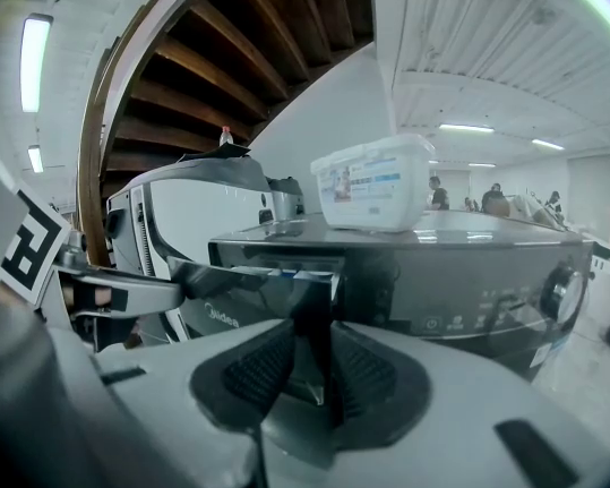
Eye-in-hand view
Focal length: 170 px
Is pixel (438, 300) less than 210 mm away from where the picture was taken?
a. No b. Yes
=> b.
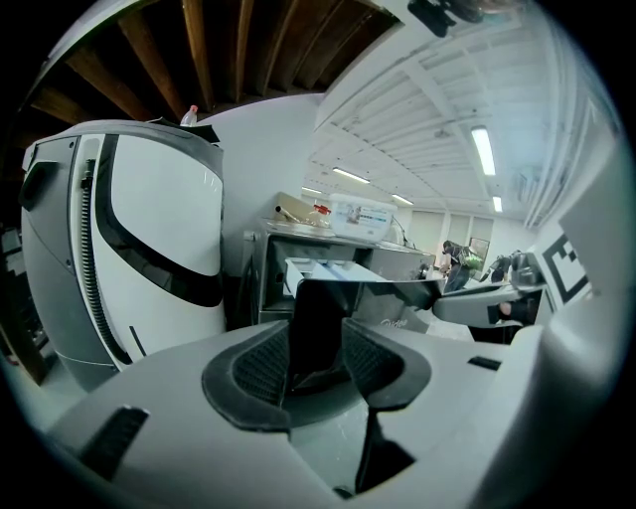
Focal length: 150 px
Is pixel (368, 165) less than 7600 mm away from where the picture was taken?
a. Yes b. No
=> a.
